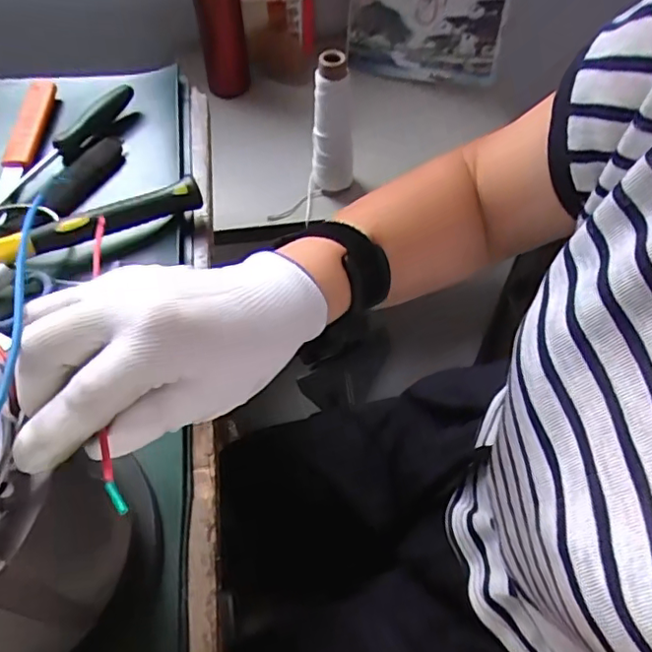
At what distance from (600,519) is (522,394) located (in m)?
0.076

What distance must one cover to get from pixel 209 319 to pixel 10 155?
48.9cm

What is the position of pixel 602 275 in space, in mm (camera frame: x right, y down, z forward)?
(130, -24, 275)

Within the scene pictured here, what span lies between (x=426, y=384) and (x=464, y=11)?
574mm

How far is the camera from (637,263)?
25.4 centimetres

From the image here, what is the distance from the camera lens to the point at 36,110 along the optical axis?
61.4cm

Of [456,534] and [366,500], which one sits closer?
[456,534]

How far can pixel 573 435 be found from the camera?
0.918 ft

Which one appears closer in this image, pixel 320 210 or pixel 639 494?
pixel 639 494

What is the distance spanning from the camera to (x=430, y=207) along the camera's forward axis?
1.159 ft

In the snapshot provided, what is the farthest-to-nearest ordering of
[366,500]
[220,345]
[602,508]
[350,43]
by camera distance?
[350,43] > [366,500] > [602,508] > [220,345]

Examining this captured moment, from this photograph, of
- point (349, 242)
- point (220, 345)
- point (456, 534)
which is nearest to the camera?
point (220, 345)

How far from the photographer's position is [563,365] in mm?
288

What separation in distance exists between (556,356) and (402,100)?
645mm

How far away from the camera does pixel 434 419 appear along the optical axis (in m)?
0.578

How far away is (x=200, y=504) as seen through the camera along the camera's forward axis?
1.248ft

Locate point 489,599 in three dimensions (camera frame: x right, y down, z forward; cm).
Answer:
(11.6, 19.3, 41.3)

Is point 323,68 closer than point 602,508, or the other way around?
point 602,508

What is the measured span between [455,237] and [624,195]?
4.33 inches

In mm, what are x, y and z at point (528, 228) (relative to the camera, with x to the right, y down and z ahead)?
(132, -64, 380)

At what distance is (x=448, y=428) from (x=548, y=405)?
27.7 cm

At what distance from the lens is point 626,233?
270 millimetres

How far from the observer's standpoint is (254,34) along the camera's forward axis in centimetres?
102.1
